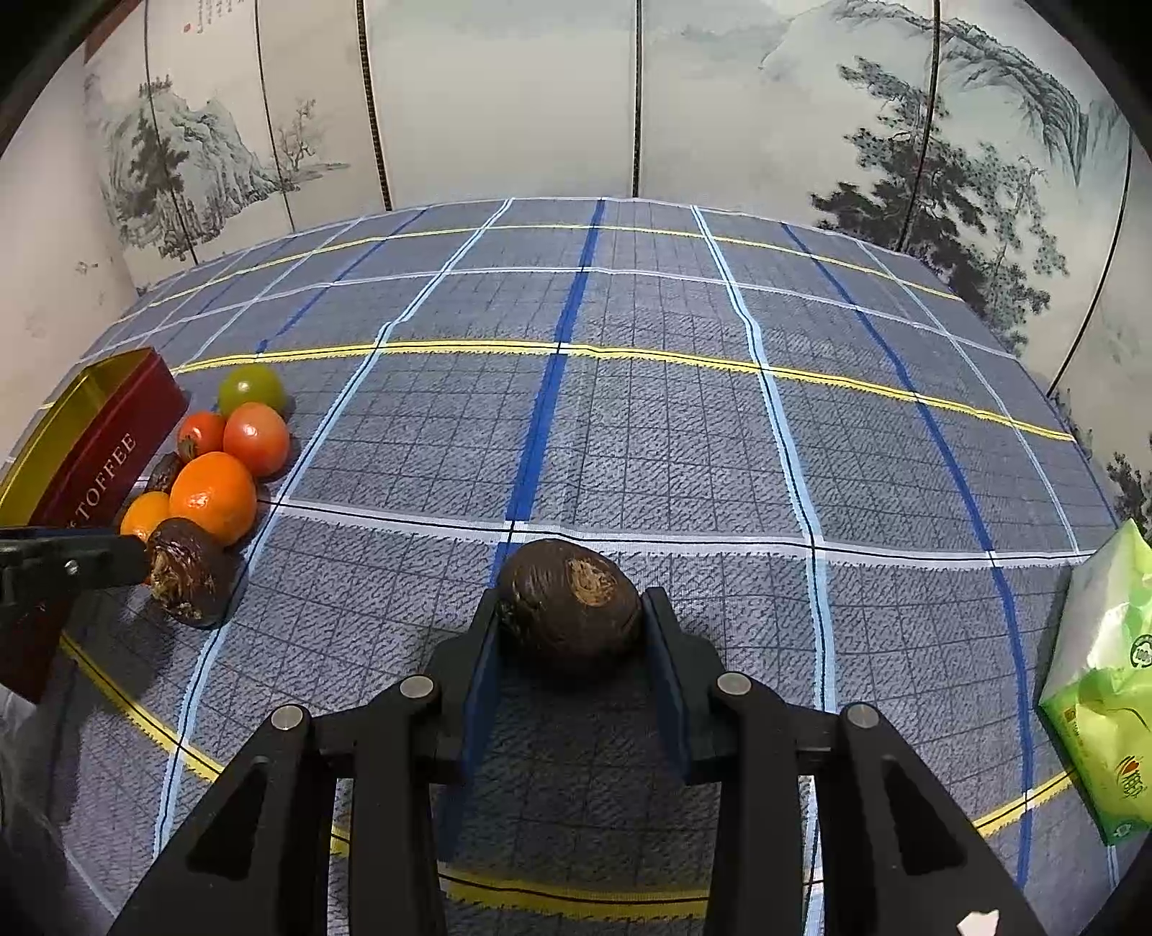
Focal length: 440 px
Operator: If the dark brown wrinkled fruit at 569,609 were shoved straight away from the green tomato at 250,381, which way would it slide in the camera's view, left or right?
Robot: Right.
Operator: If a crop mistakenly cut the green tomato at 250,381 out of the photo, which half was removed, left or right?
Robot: Left.
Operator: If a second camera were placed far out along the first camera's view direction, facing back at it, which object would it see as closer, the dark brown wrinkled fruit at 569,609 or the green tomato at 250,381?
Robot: The green tomato.
